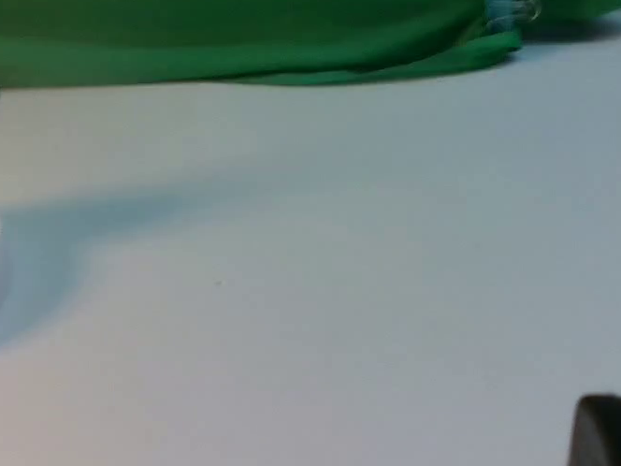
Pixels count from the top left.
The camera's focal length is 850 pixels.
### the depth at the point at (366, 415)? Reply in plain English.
The estimated depth of the point at (366, 415) from the camera is 29.8 centimeters.

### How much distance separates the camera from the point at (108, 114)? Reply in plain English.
The point at (108, 114) lies at roughly 54.7 centimeters from the camera.

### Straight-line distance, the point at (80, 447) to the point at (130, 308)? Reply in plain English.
Measured point to point, the point at (80, 447) and the point at (130, 308) are 8.0 centimeters apart.

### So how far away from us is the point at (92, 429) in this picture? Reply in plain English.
The camera sees the point at (92, 429) at a depth of 30.2 centimeters.

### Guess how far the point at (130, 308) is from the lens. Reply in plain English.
The point at (130, 308) sits 36.3 centimeters from the camera.

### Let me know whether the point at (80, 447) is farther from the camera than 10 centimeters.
Yes.

